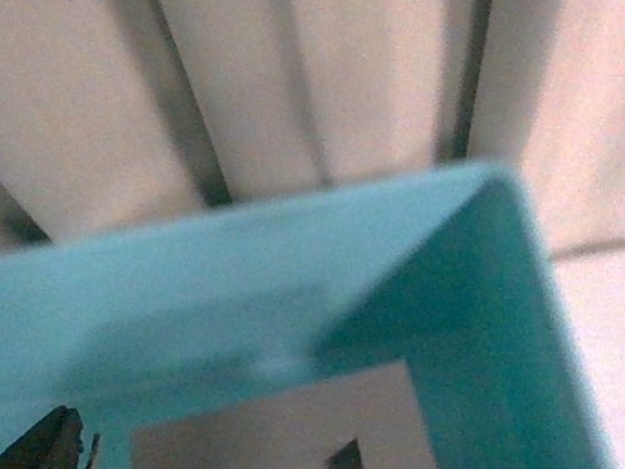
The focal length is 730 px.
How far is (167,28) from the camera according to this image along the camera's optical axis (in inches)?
8.02

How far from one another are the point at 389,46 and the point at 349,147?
0.148 ft

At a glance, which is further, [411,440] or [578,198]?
[578,198]

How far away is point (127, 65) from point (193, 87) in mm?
20

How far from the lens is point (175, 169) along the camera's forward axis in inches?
9.89

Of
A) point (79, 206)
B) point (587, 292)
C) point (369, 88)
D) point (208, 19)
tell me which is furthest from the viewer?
point (587, 292)

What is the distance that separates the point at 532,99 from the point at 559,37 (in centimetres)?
2.5

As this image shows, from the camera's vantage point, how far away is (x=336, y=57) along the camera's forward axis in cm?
19.7

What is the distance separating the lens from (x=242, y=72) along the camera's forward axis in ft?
0.671

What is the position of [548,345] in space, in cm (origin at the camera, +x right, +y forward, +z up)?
(7.0, 21.5, -3.3)

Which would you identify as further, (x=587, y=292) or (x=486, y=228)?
(x=587, y=292)

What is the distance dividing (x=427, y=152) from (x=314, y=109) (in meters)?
0.051

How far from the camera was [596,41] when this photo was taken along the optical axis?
213 mm

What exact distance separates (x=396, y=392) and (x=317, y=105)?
0.091m

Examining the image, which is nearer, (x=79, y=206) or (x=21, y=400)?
(x=79, y=206)

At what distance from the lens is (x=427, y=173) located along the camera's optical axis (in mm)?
245

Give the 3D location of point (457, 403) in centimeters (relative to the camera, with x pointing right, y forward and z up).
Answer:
(5.9, 30.0, -7.0)

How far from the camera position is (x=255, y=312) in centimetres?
29.2

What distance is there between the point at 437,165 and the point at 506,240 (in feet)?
0.117

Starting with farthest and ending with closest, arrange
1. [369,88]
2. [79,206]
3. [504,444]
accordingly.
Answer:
1. [504,444]
2. [79,206]
3. [369,88]

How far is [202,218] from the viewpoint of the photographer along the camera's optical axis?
0.828 ft

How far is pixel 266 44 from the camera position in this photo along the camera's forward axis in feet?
0.640

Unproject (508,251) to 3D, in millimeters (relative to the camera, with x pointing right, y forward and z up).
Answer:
(66, 246, -6)
